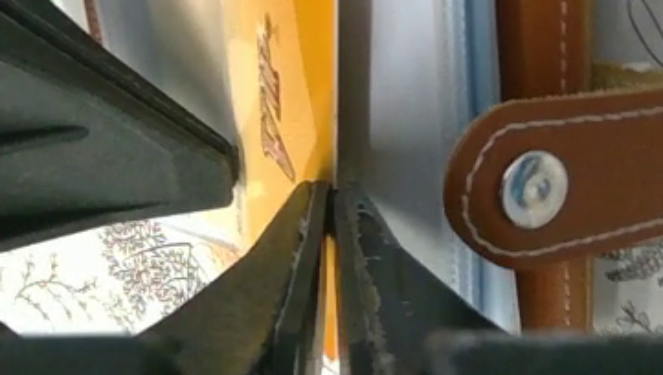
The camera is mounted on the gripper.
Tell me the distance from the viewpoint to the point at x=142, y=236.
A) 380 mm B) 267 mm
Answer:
B) 267 mm
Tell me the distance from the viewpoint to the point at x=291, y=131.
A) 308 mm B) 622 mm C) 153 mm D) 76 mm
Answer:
C) 153 mm
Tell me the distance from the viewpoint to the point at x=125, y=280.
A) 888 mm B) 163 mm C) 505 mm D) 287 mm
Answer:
D) 287 mm
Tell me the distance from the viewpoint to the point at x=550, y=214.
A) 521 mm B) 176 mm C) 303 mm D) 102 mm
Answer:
D) 102 mm
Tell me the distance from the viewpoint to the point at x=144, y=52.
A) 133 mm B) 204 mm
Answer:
B) 204 mm
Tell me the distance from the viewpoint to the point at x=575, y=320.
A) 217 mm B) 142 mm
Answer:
B) 142 mm
